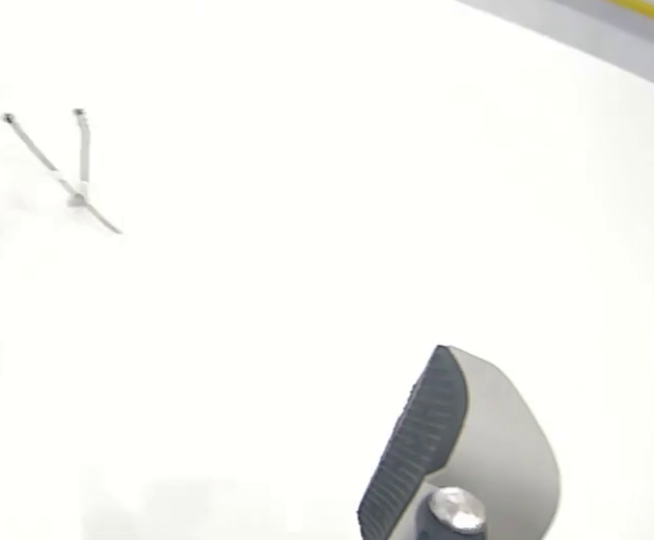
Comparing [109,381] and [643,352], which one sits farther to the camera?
[643,352]

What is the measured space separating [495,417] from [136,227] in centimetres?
25.5

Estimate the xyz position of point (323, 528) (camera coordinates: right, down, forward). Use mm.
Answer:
(-1, 118, 229)

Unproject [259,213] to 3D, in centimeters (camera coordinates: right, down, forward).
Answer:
(-4.3, -3.4, 32.0)

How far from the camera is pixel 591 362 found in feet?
1.007

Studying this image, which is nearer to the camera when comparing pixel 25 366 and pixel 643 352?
pixel 25 366

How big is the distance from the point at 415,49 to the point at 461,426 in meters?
0.396

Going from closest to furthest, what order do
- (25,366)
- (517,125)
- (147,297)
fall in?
(25,366) < (147,297) < (517,125)

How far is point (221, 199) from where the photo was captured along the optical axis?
320 mm

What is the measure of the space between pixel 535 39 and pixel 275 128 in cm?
23.5

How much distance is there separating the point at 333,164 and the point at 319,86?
0.076m

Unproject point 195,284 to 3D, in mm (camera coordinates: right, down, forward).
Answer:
(-75, 8, 284)

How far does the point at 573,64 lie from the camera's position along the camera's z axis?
1.479 ft

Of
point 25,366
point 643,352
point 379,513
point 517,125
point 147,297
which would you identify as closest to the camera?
point 379,513

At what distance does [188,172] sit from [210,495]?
20.2cm

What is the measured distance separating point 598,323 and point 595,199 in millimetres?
94

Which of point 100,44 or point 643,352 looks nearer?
point 643,352

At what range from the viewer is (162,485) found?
0.725ft

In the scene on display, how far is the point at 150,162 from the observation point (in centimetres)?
32.7

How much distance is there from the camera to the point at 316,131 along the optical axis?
0.367 m

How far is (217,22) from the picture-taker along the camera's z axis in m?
0.416

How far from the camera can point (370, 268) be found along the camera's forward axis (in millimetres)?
313

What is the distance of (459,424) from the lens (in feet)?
0.297
